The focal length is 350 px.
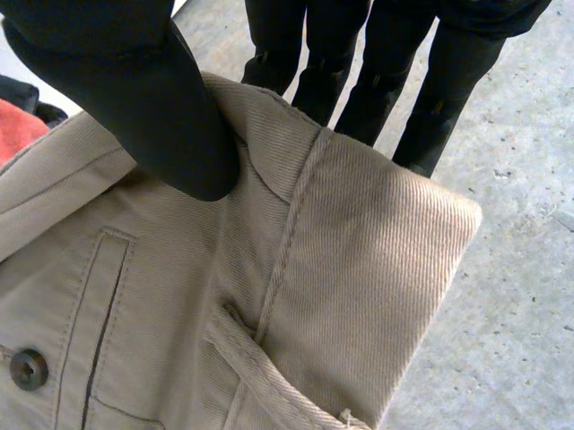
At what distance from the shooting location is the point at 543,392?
51.9 centimetres

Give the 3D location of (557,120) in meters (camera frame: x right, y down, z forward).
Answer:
(0.444, -0.149, 0.567)

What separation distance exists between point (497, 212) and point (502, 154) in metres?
0.099

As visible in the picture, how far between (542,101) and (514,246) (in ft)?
0.808

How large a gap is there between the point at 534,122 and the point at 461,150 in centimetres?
12.0

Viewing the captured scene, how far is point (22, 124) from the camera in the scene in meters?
0.460

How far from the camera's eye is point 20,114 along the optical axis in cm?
46.4

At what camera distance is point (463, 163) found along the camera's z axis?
0.598m

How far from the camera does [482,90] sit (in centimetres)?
60.6

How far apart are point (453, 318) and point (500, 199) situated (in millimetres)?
209

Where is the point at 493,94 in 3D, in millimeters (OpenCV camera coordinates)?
(360, -202, 600)

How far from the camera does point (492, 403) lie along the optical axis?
53.4 cm

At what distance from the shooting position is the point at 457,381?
55.2 centimetres

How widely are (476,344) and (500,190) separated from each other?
25.1 centimetres

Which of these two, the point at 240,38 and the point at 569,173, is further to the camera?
the point at 240,38

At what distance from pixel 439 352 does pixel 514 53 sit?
0.521 meters

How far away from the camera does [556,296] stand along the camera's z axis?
1.748 feet

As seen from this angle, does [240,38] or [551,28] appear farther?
[240,38]

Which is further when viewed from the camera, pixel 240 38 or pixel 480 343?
pixel 240 38

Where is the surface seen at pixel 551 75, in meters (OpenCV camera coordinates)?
(0.443, -0.226, 0.580)

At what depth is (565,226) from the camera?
0.543 meters
